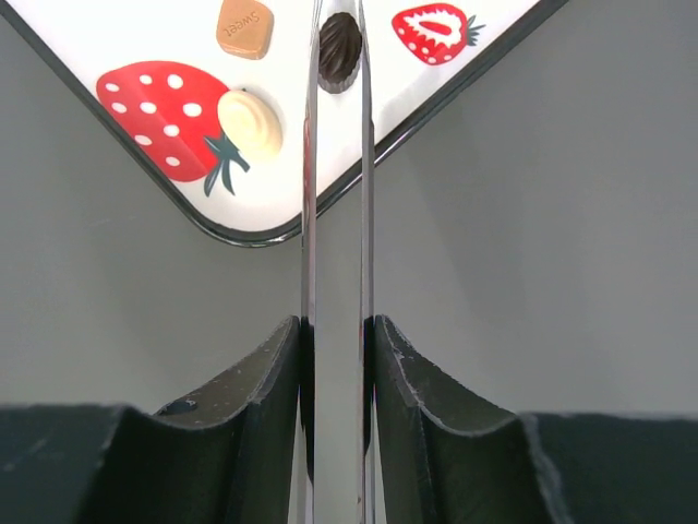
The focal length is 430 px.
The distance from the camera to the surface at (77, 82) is 8.5 in.
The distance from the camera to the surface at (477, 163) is 9.1 in.
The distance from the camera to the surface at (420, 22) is 8.4 in.
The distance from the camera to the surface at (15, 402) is 10.4 in.
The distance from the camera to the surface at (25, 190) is 9.4 in.
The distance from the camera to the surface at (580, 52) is 8.6 in.
